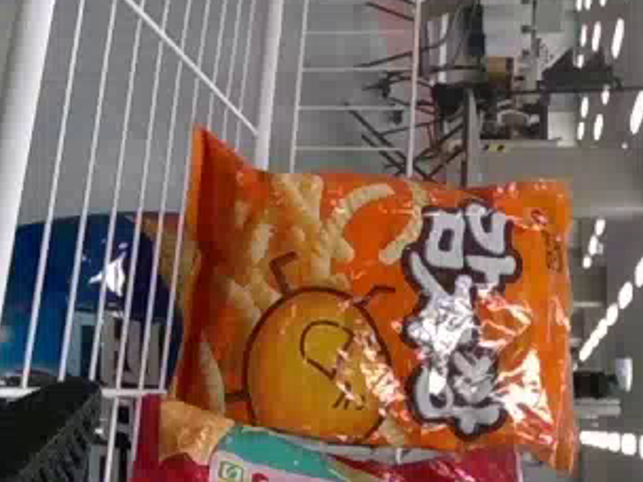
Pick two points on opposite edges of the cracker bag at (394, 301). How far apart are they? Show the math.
Real size ~ 21.0 cm
Opposite edges: (196, 277), (567, 322)
Size in pixels = sqrt((567 - 196)**2 + (322 - 277)**2) = 374 px
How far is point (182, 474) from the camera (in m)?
0.36
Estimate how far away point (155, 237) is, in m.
0.46
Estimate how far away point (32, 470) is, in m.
0.12
